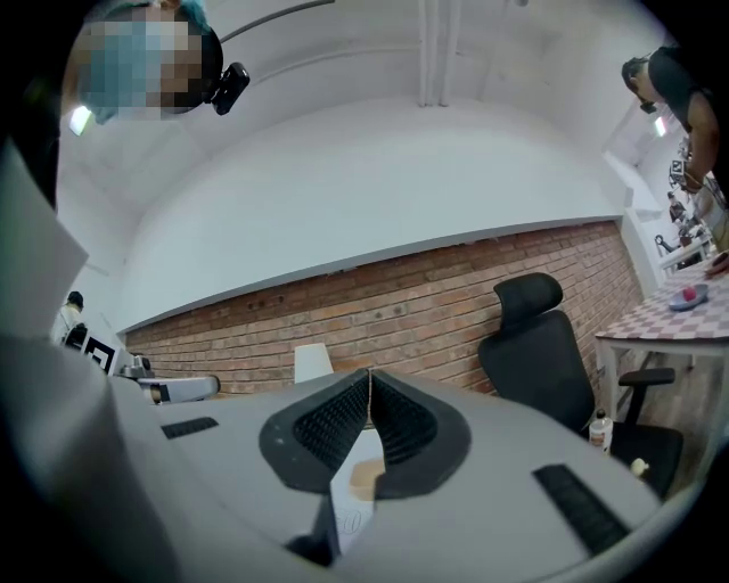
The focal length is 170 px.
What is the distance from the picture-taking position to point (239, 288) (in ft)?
2.313

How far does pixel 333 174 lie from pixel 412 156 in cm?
45.9

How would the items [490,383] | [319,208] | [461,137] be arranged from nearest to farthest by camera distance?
[490,383]
[319,208]
[461,137]

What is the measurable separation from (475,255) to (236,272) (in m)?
1.168

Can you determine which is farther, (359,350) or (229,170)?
(229,170)

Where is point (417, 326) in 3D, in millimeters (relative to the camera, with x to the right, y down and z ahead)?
(204, 160, 699)

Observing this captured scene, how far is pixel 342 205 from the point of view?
2.469 ft

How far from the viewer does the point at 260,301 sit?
81.2cm

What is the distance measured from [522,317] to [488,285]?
24.1 centimetres

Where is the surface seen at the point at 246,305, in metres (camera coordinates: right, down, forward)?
(-0.658, 0.096, 0.814)

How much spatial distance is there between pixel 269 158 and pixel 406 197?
105.5cm

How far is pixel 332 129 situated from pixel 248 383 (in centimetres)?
172.5

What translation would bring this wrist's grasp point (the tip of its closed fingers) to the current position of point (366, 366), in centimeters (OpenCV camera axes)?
(-0.4, 26.8, 56.5)

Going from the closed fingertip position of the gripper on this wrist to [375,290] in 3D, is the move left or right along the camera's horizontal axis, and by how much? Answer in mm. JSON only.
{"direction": "right", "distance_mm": 36}

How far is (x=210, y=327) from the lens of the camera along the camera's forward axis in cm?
80.2

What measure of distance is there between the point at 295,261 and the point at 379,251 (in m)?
0.355

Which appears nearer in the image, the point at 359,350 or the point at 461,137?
the point at 359,350

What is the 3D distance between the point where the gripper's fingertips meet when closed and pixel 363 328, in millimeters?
624

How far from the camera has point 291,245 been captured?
0.719 m

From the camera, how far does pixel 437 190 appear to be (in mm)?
725

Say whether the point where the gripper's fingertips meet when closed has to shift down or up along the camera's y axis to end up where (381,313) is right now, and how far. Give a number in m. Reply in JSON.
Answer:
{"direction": "down", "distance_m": 0.057}

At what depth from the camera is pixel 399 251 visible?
703 mm

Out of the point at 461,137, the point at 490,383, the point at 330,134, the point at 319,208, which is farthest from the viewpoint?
the point at 330,134

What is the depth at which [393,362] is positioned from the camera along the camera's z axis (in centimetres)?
66.5

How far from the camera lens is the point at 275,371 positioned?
0.697 metres

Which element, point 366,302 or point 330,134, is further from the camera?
point 330,134

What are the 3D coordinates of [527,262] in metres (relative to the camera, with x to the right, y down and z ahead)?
(0.843, -0.136, 0.718)
